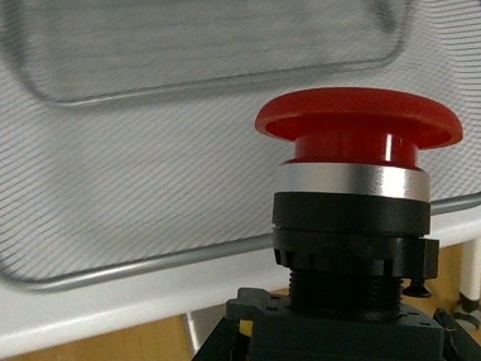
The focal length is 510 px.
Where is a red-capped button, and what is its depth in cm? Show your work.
Position in the image: (378, 126)
Edges: (256, 119), (462, 133)
Size in the image = sqrt((462 - 256)^2 + (133 - 119)^2) = 206 px
Actual size: about 3.6 cm
Depth = focal length * actual size / size in the image = 510 * 3.6 / 206 = 8.9 cm
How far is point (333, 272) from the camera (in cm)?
8.2
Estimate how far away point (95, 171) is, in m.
0.305
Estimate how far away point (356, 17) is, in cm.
38.6
